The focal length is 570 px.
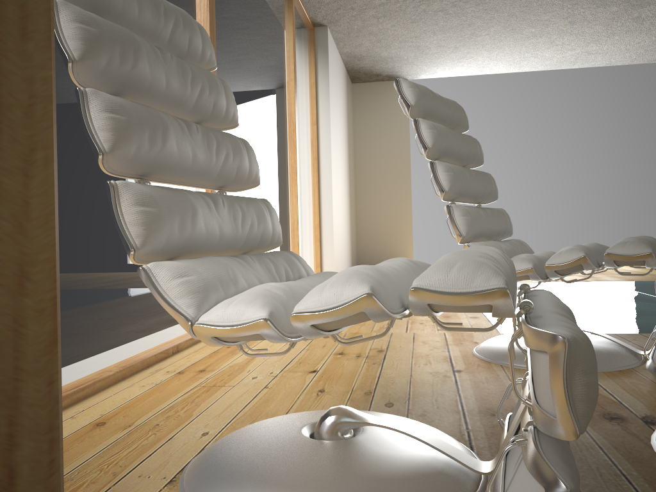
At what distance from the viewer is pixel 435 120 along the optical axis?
2.14 m

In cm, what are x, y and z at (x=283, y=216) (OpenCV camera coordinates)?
(-32, -9, 405)

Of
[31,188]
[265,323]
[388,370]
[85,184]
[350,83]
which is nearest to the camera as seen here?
[31,188]

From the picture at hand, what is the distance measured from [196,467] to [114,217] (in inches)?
18.4

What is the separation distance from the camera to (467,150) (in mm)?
2165

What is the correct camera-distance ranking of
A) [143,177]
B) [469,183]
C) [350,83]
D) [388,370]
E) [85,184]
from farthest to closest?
[350,83] > [469,183] > [388,370] > [85,184] > [143,177]

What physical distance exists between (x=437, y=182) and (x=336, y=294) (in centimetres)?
120

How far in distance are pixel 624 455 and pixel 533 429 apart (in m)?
0.40

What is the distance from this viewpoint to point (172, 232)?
0.92 metres

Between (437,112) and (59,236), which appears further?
(437,112)

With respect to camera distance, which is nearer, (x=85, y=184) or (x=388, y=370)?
(x=85, y=184)

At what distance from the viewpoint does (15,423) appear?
357mm

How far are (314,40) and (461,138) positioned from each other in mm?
3680

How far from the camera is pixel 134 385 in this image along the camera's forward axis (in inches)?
65.9

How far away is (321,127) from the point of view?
215 inches

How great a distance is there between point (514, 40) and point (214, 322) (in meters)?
6.00

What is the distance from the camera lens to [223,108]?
4.33 ft

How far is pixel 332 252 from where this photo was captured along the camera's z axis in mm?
5433

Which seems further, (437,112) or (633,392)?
(437,112)

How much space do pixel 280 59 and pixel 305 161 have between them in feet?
3.53

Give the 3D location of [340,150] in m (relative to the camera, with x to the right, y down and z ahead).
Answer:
(0.14, -0.85, 6.14)

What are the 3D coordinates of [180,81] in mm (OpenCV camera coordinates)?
(-298, -300, 1152)

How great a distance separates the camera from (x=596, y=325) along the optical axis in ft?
8.22
